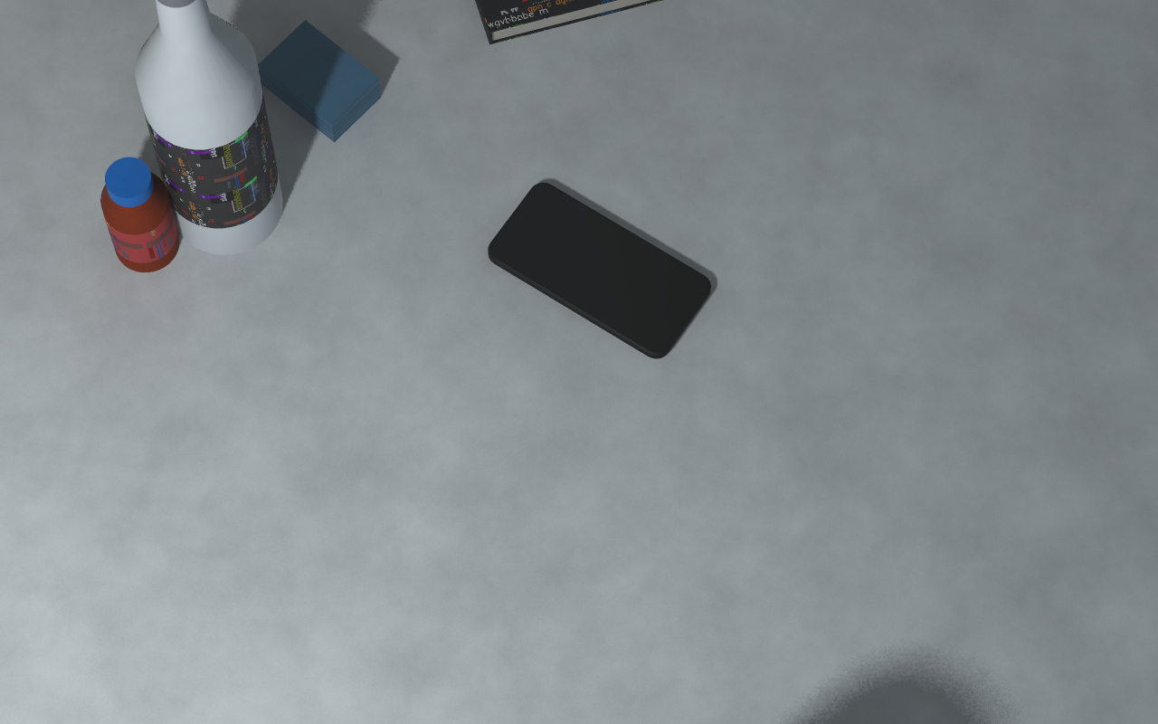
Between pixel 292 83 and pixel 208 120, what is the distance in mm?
199

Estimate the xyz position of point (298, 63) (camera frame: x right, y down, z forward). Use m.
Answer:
(-0.192, -0.205, 2.003)

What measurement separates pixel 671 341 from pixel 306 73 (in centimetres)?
31.5

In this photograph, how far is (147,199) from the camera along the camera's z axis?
189.6cm

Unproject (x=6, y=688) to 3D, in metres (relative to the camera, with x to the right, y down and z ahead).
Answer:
(-0.362, 0.207, 1.848)

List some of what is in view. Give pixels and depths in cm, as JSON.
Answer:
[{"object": "phone", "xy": [599, 270], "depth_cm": 196.1}]

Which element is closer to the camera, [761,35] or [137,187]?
[137,187]

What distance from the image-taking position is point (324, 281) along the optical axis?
1.97m

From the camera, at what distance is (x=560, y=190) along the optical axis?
6.519ft

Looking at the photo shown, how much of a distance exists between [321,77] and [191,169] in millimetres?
170

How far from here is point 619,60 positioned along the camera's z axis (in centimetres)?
203.7

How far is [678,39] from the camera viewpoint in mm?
2044

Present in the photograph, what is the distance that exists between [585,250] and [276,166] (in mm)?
215

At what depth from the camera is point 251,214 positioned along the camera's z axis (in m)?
1.93

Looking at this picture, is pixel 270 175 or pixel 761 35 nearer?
pixel 270 175

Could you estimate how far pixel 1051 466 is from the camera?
191.4cm

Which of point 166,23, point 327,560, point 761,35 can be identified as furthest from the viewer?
point 761,35

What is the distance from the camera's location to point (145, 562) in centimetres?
188.3
